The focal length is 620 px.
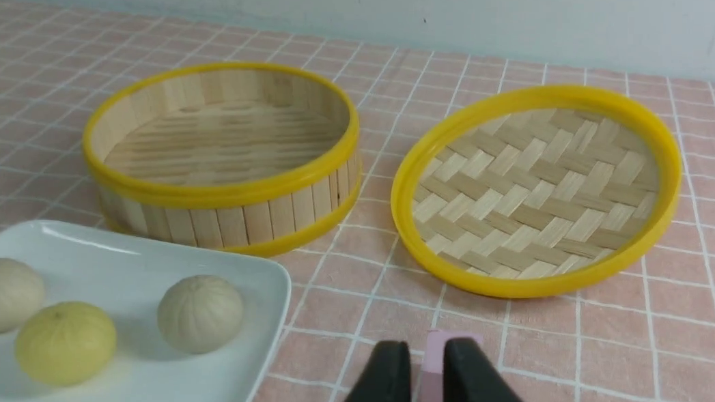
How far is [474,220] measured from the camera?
1.633 feet

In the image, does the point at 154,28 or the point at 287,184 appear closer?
the point at 287,184

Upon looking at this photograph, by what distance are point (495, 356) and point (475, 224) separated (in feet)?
0.422

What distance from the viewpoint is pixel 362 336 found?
414mm

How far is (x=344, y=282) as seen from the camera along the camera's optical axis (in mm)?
459

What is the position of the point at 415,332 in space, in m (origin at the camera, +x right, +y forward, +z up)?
(0.039, 0.415, -0.090)

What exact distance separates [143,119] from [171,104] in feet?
0.104

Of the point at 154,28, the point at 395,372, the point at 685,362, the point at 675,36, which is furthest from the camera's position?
the point at 154,28

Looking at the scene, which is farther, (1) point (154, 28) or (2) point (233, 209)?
(1) point (154, 28)

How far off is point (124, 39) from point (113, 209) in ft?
1.512

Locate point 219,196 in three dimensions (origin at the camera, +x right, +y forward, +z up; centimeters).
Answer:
(-9.8, 45.0, 0.3)

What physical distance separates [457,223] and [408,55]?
0.372 m

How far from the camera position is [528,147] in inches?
21.03

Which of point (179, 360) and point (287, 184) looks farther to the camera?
point (287, 184)

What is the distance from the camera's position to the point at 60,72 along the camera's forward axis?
790 mm

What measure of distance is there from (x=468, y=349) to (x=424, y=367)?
25.2 cm

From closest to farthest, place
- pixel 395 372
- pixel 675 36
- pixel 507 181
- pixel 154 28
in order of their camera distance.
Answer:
pixel 395 372 < pixel 507 181 < pixel 675 36 < pixel 154 28

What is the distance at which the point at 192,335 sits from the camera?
0.386m

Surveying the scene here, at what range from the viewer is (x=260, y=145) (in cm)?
57.5

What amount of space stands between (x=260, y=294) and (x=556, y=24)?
0.516 metres

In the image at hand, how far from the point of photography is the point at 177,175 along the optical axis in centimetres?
53.8

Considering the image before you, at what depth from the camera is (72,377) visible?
37.4 cm

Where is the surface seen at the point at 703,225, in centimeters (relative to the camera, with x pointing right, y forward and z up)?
(28.9, 50.1, -2.0)
